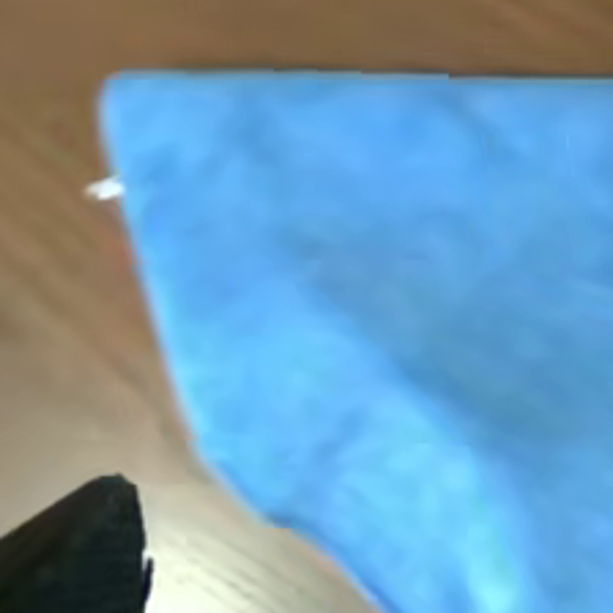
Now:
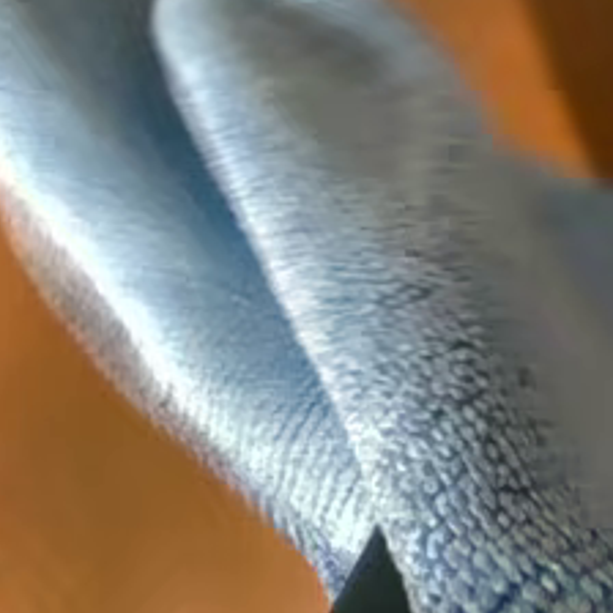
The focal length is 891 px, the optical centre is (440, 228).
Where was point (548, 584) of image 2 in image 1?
moved
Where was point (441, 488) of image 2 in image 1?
moved
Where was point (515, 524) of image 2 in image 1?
moved
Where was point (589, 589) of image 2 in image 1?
moved
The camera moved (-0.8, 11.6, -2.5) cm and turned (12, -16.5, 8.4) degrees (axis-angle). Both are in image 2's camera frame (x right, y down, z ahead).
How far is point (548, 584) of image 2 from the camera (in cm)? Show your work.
In image 1: it moved, so can't triangulate
Depth ~ 7.5 cm
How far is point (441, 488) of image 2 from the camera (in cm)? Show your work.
In image 1: it moved, so can't triangulate
Depth ~ 8.2 cm
